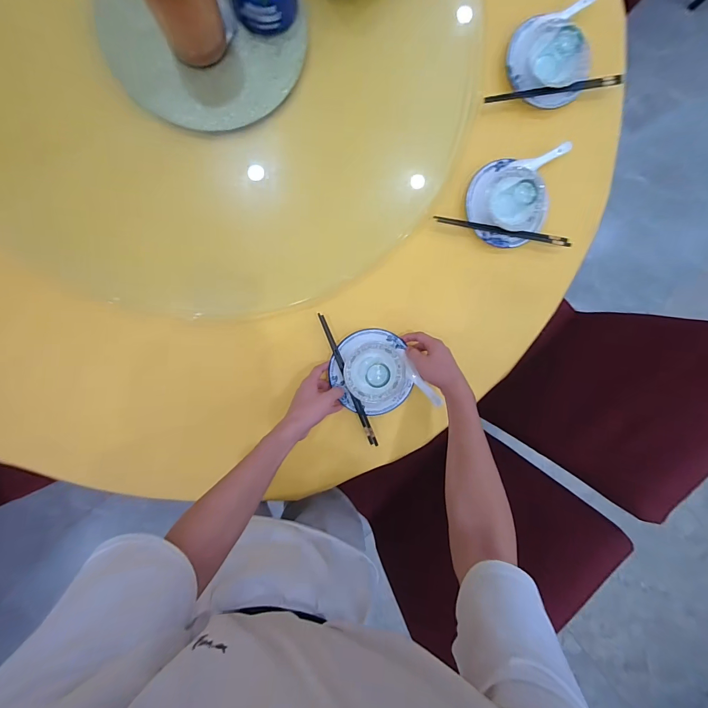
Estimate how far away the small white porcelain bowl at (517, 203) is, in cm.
64.3
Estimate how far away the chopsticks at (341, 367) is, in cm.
65.9
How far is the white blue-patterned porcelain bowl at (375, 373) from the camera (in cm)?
63.9
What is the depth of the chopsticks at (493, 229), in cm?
66.7
